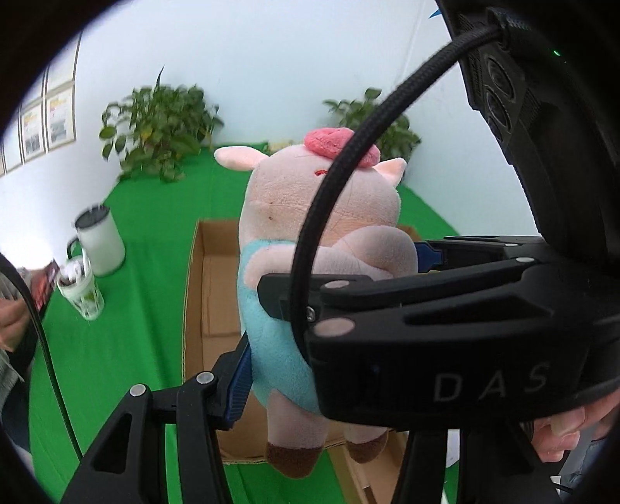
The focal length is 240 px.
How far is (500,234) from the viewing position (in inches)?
24.11

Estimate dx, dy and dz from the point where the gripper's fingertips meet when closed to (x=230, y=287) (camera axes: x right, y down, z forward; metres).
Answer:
(-0.123, -0.007, 0.214)

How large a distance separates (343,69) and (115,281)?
1.15 m

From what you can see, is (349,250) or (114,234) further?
(114,234)

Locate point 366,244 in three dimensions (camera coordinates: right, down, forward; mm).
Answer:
(24, -11, 103)

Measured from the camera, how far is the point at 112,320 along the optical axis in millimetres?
254

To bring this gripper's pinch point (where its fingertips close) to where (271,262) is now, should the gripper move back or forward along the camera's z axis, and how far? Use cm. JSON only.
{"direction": "back", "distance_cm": 3.4}

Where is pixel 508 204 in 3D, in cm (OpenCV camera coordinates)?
(64.8, -21.3, 56.6)

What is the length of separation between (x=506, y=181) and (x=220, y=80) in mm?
1165

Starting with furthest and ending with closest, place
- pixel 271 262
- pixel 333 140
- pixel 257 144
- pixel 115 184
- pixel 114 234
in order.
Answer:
pixel 257 144, pixel 115 184, pixel 114 234, pixel 333 140, pixel 271 262

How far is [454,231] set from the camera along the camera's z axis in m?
0.68

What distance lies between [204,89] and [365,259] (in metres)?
1.10

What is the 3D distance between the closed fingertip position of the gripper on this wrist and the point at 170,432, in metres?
0.22

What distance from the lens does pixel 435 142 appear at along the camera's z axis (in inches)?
33.73

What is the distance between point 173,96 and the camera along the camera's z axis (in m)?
0.59

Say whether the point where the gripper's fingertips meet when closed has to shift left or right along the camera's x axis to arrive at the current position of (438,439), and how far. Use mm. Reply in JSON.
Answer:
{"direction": "right", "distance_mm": 34}

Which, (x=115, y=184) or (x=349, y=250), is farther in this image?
(x=115, y=184)

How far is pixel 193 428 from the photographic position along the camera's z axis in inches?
1.93

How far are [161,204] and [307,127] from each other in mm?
788

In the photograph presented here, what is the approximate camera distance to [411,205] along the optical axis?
741 mm

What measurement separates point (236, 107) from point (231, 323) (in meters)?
0.97

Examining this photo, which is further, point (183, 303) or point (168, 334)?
point (183, 303)

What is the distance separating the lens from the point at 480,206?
2.259 feet

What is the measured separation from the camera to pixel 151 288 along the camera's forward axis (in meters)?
0.31

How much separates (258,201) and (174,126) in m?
0.78

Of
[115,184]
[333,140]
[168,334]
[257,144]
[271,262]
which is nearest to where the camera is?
[271,262]

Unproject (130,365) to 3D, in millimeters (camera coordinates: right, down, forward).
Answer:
(-235, 124, 221)
